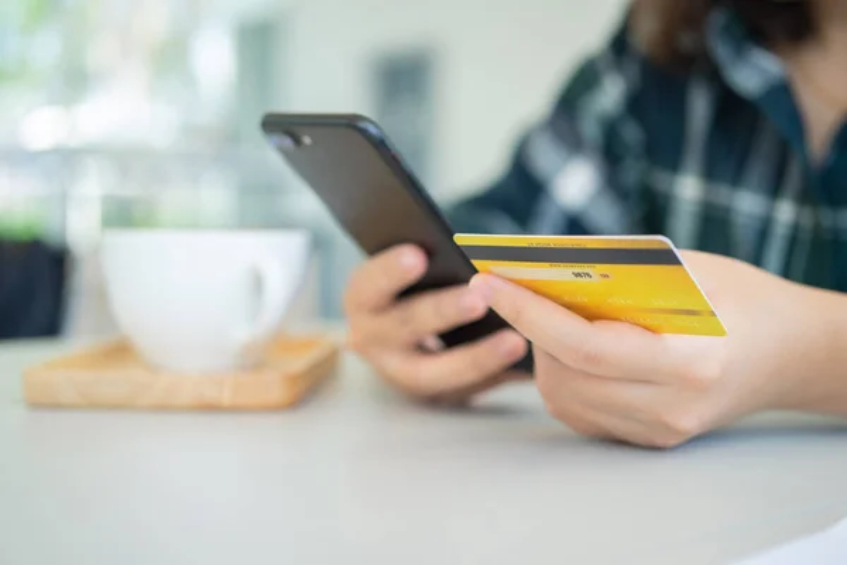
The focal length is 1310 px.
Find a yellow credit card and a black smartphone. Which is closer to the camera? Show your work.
Yellow credit card: pixel (602, 277), depth ≈ 47.0 cm
Black smartphone: pixel (377, 199), depth ≈ 58.3 cm
Depths: 47.0 < 58.3
Answer: yellow credit card
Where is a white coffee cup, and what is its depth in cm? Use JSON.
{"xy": [202, 293], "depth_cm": 60.7}
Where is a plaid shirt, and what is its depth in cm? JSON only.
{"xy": [681, 163], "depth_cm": 89.9}
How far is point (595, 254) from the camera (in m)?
0.458
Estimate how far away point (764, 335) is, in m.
0.529
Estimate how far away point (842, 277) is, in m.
0.822
